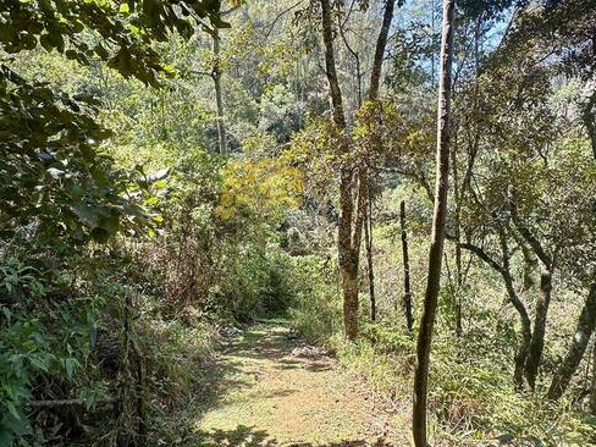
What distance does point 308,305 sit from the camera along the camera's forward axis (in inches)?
360

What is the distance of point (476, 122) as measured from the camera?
18.3ft

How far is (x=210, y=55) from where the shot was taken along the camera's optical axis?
7352 mm

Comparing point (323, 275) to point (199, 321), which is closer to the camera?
point (199, 321)

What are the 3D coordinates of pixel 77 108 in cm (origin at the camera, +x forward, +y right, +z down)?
(187, -94, -49)

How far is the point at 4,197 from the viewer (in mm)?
1739

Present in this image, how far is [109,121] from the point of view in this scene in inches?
295

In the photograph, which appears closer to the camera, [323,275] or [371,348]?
[371,348]

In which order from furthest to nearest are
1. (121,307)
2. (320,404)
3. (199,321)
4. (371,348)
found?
(199,321) > (371,348) > (320,404) > (121,307)

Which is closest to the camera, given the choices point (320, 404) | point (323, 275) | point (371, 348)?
point (320, 404)

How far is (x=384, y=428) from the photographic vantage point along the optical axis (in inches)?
148

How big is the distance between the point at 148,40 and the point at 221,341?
18.7 feet

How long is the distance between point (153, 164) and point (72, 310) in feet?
16.4

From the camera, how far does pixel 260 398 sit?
14.8ft

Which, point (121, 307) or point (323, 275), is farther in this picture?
point (323, 275)

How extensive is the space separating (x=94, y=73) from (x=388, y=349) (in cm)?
1398

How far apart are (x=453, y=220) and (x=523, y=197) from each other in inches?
33.5

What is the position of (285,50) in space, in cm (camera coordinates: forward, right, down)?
(657, -20, -250)

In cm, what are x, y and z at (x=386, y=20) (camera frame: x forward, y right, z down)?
(560, 107, -247)

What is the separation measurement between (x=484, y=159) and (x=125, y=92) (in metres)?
12.9

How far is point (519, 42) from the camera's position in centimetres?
559

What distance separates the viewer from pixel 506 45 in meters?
5.65

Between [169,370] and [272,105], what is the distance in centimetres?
2198
